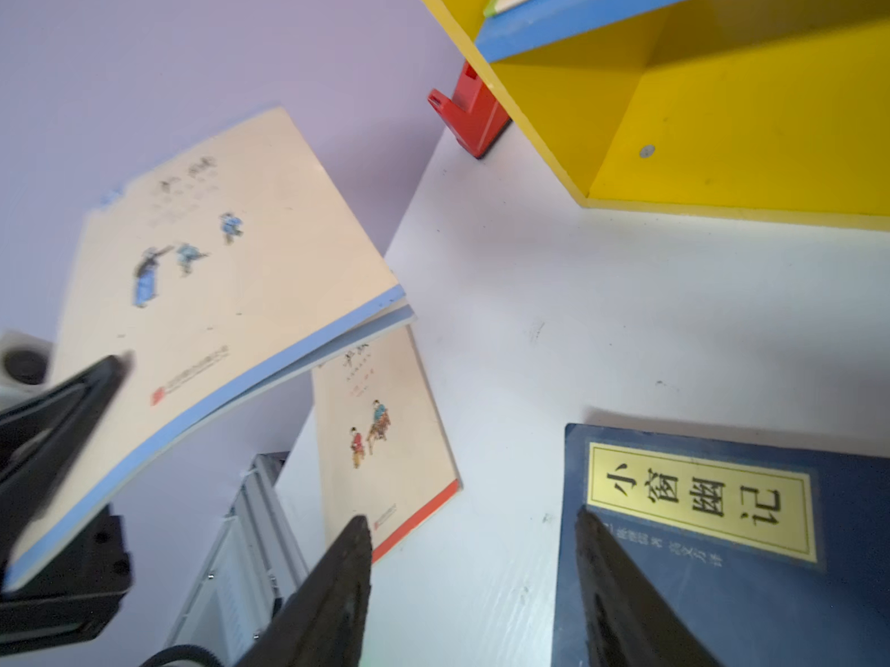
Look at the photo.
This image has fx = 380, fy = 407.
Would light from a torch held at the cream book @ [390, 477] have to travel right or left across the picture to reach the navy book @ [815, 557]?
right

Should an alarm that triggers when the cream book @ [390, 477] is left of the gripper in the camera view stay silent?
no

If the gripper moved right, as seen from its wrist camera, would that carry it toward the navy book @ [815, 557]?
yes

